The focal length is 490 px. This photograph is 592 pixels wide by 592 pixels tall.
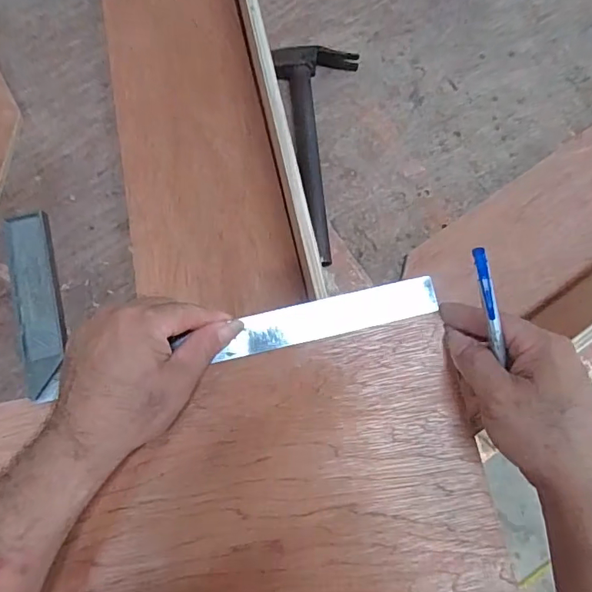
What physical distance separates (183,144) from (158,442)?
406 mm

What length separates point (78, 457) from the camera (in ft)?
0.906

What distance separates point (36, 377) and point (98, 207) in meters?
0.338

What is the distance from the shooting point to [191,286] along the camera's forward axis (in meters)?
0.580

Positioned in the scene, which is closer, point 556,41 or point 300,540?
point 300,540

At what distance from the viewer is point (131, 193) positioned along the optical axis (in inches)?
23.67

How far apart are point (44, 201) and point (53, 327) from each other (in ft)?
1.113

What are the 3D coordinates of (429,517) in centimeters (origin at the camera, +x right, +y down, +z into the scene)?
(9.2, 15.2, 33.6)

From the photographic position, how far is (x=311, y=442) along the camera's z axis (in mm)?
346

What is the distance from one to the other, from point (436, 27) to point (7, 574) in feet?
2.456

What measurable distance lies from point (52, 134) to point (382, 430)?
57.9 cm

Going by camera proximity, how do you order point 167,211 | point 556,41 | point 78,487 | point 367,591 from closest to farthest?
point 78,487 → point 367,591 → point 167,211 → point 556,41

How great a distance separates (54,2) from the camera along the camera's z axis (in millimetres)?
685

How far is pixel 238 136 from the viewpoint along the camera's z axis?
0.624m

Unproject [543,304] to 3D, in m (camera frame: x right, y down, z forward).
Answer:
(0.292, 0.010, 0.577)

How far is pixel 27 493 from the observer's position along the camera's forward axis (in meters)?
0.268

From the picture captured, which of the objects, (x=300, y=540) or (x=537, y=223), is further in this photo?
(x=537, y=223)

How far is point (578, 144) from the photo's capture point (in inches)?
24.67

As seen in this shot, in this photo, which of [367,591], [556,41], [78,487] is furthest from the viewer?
[556,41]

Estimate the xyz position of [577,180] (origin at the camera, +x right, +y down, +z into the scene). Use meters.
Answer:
(0.351, -0.144, 0.611)

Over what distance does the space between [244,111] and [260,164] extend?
7.7 cm

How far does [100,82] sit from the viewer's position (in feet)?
2.173

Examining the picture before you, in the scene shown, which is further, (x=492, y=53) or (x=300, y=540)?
(x=492, y=53)
